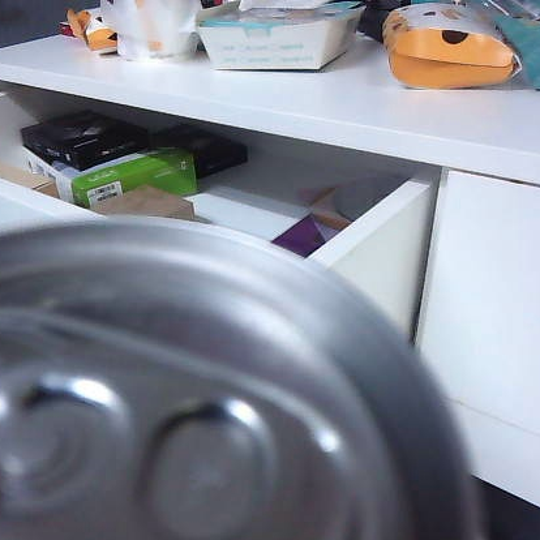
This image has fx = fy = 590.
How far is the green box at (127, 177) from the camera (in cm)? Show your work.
Real span: about 12.9 cm
Edges: (72, 184), (193, 169)
Apparent span = sqrt((193 - 72)^2 + (184 - 169)^2) = 122 px
Distance from the camera = focal length * real span / apparent span = 590 * 12.9 / 122 = 62.4 cm
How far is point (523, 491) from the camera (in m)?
0.48
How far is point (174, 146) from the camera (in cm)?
65.7
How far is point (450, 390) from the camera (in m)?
0.48
